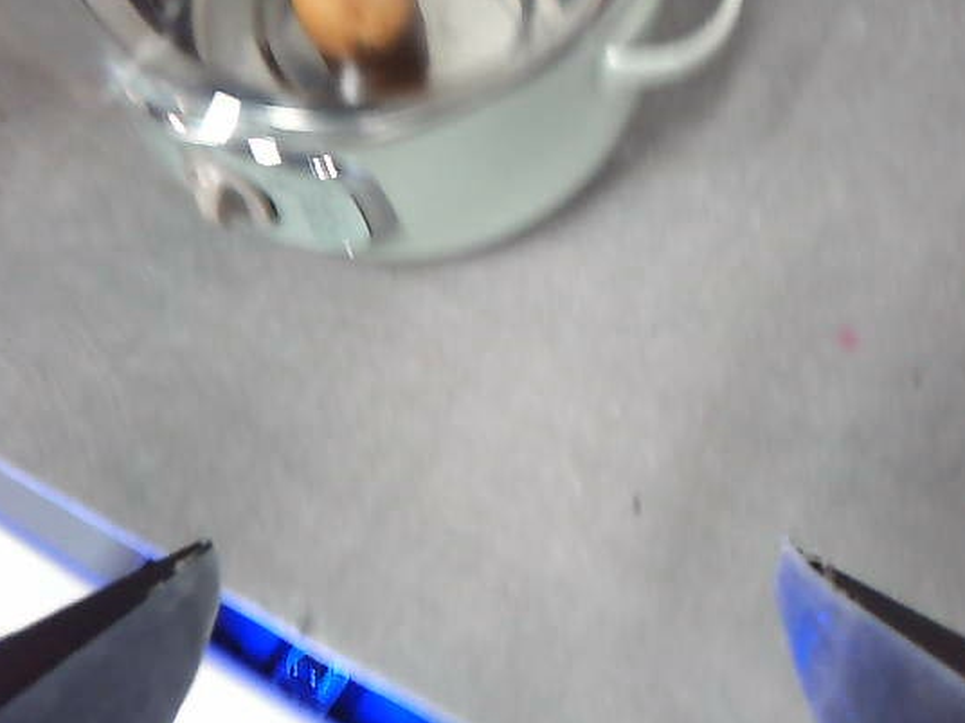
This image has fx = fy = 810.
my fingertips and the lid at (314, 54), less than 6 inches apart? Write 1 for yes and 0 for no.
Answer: 0
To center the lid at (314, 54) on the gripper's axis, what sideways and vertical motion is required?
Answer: 3.8 inches left and 3.5 inches up
